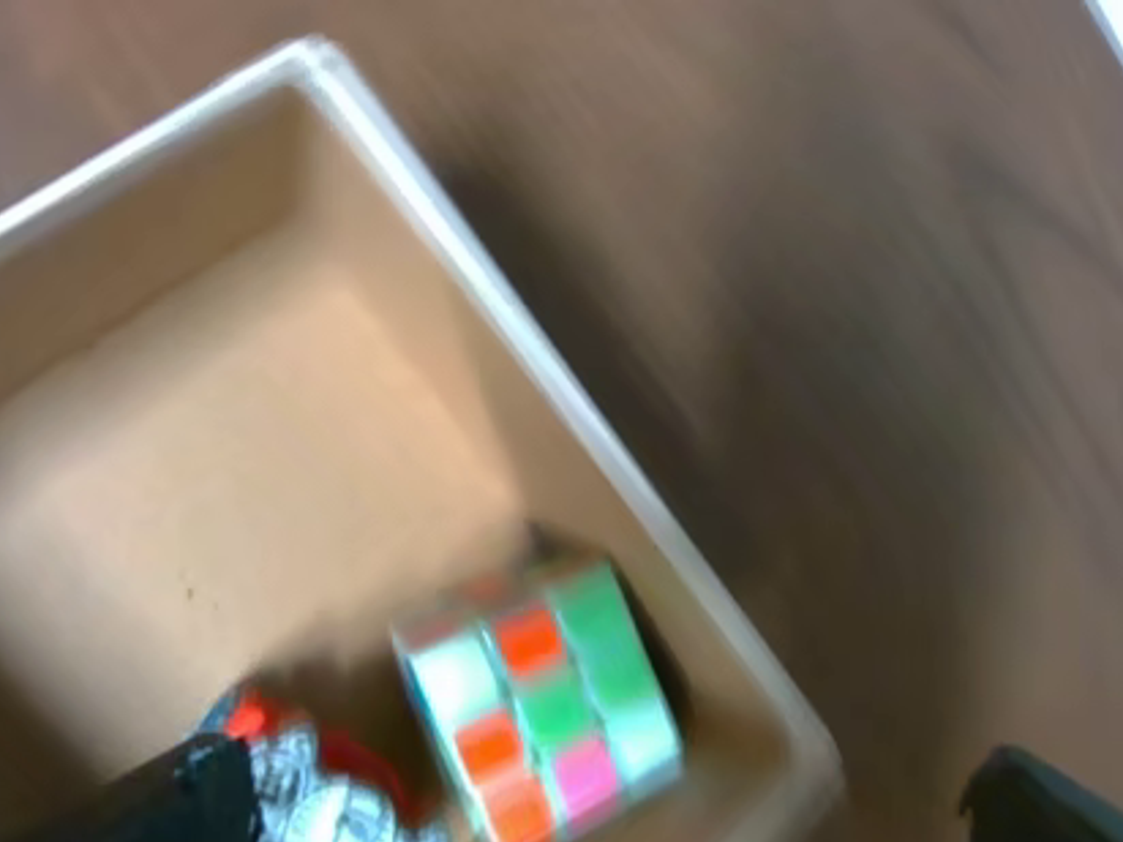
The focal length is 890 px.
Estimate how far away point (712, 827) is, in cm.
19.9
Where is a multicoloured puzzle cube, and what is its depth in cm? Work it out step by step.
Pixel: (530, 668)
Opposite edges: (436, 751), (647, 662)
Size in the image = √((647 - 436)² + (751 - 662)²) = 229 px
Physical size ≈ 5.7 cm
Depth = focal length · physical size / size in the image = 890 · 5.7 / 229 = 22.2 cm
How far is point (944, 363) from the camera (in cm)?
34.1
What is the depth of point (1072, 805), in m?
0.076
